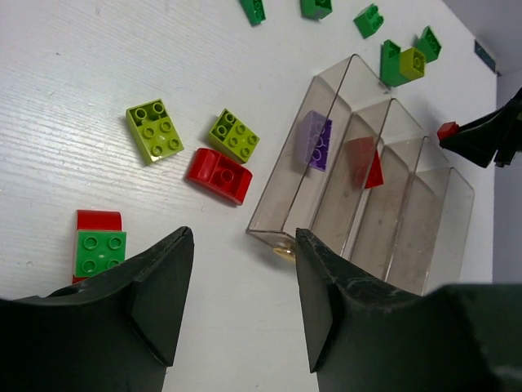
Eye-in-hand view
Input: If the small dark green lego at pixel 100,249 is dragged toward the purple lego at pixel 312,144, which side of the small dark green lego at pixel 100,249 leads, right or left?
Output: right
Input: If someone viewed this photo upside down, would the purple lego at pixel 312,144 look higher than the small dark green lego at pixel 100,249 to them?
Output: no
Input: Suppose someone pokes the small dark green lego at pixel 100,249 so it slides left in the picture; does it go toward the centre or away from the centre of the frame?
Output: away from the centre
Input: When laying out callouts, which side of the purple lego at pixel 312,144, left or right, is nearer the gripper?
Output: left
